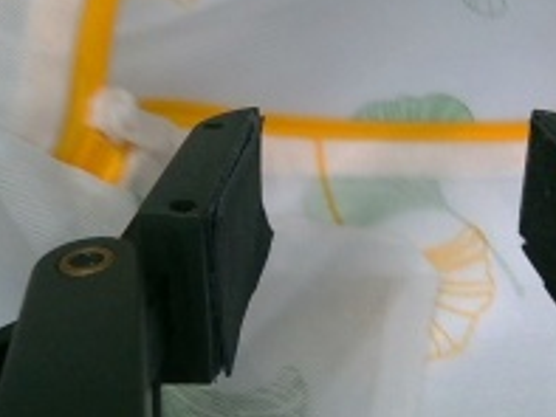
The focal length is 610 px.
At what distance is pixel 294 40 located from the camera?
0.161m

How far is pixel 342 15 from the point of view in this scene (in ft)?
0.535

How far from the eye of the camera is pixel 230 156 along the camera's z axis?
8.8 centimetres

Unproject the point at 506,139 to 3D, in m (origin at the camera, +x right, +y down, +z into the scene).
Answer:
(0.060, -0.018, 0.153)

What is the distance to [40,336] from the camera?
0.212 ft

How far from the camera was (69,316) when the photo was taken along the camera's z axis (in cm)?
6.7

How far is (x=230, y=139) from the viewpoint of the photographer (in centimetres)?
9.2

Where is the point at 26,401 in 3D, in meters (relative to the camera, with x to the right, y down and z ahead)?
(-0.021, 0.017, 0.058)

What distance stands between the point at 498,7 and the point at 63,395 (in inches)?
6.29

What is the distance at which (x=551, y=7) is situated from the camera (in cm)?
17.4

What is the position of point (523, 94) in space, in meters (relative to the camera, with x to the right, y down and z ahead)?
(0.069, -0.032, 0.164)

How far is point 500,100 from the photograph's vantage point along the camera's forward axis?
0.163m

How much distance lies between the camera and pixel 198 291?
8.0 centimetres
